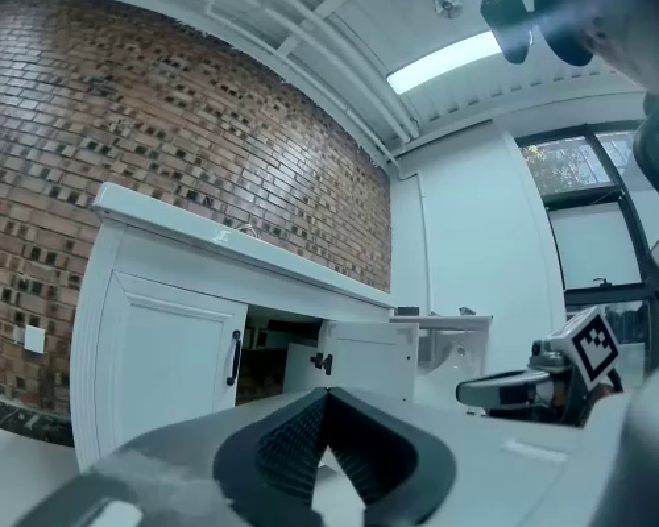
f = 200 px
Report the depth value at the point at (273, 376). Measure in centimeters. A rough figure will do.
around 87 cm

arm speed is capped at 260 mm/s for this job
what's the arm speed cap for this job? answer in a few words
260 mm/s

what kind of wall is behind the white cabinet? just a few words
a brown brick wall

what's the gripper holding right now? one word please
nothing

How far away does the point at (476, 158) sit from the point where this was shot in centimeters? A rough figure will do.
around 153 cm

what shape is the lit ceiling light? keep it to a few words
a long rectangle

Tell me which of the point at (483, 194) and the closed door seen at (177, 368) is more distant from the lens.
the point at (483, 194)

